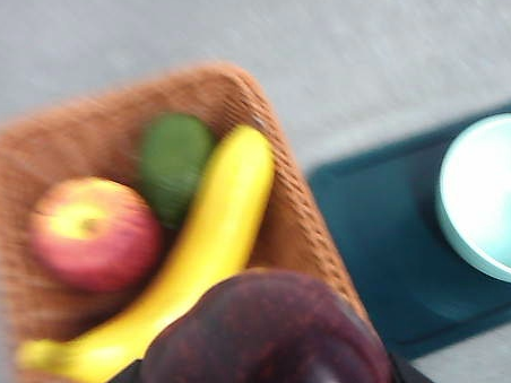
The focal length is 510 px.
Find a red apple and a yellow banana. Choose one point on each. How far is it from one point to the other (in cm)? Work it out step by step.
Red apple: pixel (95, 233), depth: about 30.2 cm
Yellow banana: pixel (213, 247), depth: about 31.8 cm
Gap across the image: about 6.8 cm
Depth gap = 31.8 - 30.2 = 1.6 cm
Total distance = sqrt(gap across the image^2 + depth gap^2) = sqrt(6.8^2 + 1.6^2) = 7.0 cm
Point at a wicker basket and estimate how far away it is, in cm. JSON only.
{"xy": [85, 137], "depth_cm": 36.3}
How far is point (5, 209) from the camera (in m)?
0.324
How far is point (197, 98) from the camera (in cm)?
36.8
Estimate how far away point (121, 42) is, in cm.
44.8
